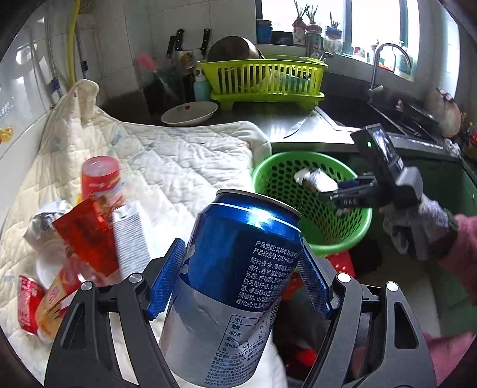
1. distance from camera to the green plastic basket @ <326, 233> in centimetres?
roughly 49.4 centimetres
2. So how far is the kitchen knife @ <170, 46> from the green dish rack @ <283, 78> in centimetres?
roughly 54.7 centimetres
